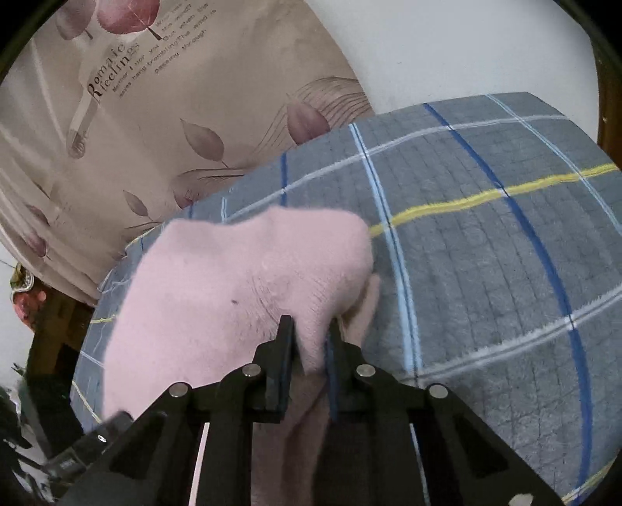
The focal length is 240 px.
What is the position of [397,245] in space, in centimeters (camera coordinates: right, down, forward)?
(6.9, -1.4, 18.0)

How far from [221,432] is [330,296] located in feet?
0.29

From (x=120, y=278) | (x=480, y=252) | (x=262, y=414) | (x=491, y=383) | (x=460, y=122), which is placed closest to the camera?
(x=262, y=414)

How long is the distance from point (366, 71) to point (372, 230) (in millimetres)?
225

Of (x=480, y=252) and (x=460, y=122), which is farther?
(x=460, y=122)

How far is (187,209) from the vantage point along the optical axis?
42.7 centimetres

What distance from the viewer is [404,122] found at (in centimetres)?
24.8

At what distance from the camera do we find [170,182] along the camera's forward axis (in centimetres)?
39.3

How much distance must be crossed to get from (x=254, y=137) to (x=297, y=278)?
0.918 ft

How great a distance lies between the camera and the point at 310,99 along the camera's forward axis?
0.27 meters

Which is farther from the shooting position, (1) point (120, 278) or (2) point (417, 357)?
(1) point (120, 278)

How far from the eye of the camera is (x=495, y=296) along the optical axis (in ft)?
0.40

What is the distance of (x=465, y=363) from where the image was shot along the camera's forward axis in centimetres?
11.3

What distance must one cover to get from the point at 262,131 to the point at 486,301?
1.134ft

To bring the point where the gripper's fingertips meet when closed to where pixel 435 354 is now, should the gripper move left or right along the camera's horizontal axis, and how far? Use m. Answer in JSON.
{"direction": "right", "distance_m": 0.077}

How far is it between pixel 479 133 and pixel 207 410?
0.33 metres

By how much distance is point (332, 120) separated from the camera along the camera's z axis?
0.30m

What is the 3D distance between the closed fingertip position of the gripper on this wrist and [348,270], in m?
0.04

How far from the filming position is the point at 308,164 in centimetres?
29.4

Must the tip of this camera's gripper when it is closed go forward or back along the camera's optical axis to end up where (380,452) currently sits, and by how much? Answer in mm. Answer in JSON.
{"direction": "back", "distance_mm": 85}

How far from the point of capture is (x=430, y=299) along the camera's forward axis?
14.6 cm

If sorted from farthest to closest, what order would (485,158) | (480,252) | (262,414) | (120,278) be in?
(120,278) → (485,158) → (480,252) → (262,414)

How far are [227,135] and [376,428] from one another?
1.245ft

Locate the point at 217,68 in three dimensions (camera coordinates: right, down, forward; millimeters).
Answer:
(-120, -253, 216)

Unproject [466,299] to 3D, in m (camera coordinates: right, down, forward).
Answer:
(0.104, 0.024, 0.133)

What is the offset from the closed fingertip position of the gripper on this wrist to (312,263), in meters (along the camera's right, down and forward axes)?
(0.001, -0.036, 0.012)

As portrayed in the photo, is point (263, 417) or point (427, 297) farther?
point (427, 297)
